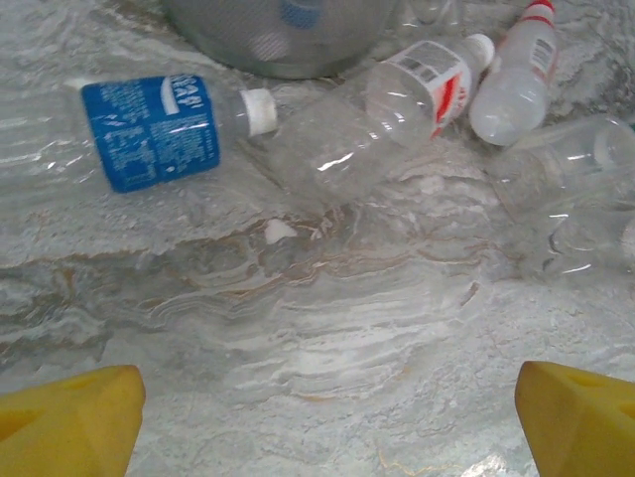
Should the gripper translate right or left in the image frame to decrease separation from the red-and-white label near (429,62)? Right.
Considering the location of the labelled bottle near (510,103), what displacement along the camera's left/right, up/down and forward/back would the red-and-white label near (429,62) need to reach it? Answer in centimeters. Right: 6.8 centimetres / down: 2.4 centimetres / forward: 1.8 centimetres.
